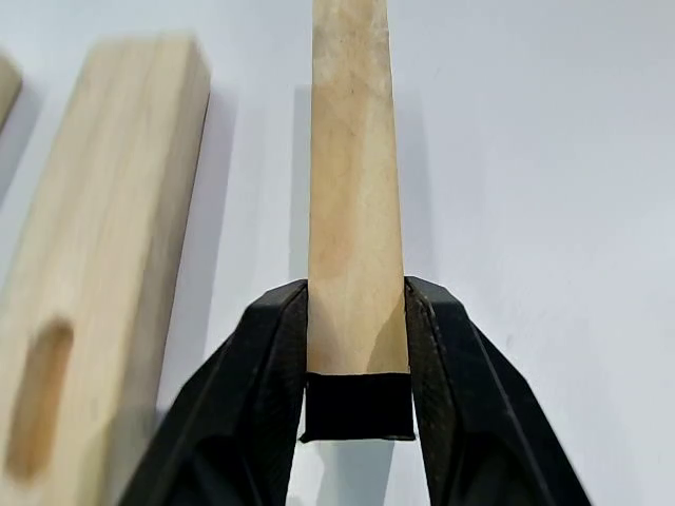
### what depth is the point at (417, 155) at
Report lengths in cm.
14.4

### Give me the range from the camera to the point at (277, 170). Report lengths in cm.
14.4

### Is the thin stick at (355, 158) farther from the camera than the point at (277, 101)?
no

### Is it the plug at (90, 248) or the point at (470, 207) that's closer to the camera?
not in the image

